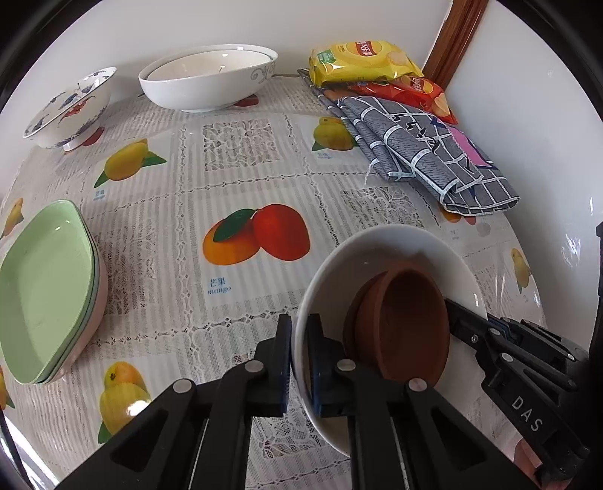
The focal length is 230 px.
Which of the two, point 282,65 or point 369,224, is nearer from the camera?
point 369,224

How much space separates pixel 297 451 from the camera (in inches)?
4.56

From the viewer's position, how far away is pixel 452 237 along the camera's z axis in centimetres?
21.7

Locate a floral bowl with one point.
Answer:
(68,109)

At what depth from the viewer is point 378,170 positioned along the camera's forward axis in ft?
0.748

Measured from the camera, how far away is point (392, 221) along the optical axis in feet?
0.686

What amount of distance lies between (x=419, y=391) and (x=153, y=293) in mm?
169

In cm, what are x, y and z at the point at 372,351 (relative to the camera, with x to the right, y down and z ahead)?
(3.2, 3.8, 9.1)

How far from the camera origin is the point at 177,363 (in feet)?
0.421

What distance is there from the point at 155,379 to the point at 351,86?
0.461 m

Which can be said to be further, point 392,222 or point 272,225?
point 392,222

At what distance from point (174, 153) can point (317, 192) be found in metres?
0.157

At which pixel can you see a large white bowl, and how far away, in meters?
[211, 78], 0.175 meters

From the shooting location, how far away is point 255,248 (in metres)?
0.173

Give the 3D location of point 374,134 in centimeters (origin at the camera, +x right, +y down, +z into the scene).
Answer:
(8.6, -14.4, 22.3)

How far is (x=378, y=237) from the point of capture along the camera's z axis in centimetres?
11.2

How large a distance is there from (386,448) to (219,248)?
0.529ft

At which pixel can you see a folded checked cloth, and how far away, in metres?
(426, 150), 0.183 metres

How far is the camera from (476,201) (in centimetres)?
23.6

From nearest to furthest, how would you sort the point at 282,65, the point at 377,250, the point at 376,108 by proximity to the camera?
the point at 377,250 → the point at 376,108 → the point at 282,65
